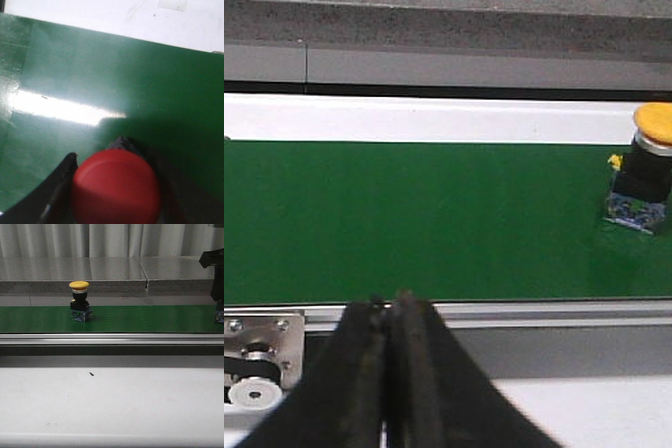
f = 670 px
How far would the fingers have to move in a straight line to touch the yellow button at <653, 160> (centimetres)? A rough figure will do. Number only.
34

